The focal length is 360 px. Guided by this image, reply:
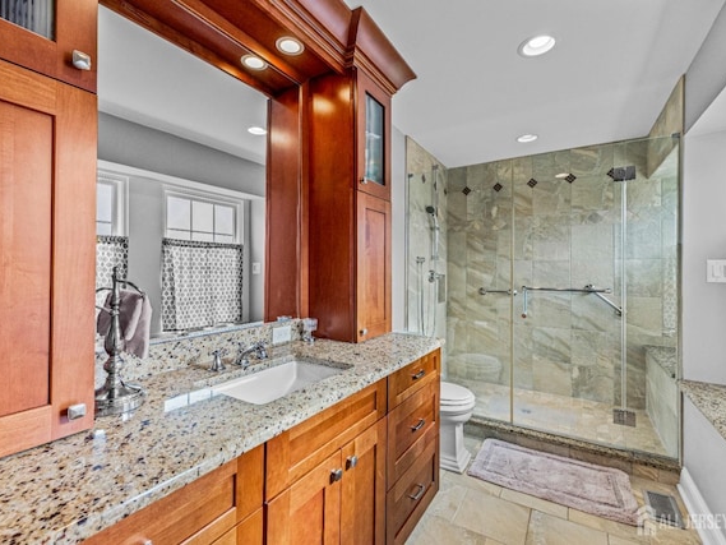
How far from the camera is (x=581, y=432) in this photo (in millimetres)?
2589

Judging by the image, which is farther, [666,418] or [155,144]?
[666,418]

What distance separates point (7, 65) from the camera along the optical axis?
0.74m

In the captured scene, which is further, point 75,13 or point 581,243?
point 581,243

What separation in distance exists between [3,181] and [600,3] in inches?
81.0

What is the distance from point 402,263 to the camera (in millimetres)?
2708

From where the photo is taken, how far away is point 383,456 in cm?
142

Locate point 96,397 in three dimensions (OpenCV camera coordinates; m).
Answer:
(-0.74, 0.35, 1.00)

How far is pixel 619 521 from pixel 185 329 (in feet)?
7.45

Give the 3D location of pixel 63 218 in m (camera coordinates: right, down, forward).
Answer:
(-0.68, -0.12, 0.82)

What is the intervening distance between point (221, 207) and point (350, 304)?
747 mm

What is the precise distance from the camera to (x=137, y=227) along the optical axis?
49.1 inches

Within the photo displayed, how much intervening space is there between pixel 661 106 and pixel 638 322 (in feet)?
5.40

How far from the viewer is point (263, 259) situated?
1720 mm

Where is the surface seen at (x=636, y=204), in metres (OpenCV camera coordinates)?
(2.18, -0.54, 2.87)

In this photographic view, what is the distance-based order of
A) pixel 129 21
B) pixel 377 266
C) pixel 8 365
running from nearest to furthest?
1. pixel 8 365
2. pixel 129 21
3. pixel 377 266

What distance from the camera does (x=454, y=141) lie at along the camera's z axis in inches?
113

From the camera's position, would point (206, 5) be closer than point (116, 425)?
No

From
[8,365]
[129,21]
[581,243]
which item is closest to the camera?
[8,365]

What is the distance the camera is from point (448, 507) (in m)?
1.93

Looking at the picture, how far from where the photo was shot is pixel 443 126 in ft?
8.62

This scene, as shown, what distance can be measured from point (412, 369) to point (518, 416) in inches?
65.8

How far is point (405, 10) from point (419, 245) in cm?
175
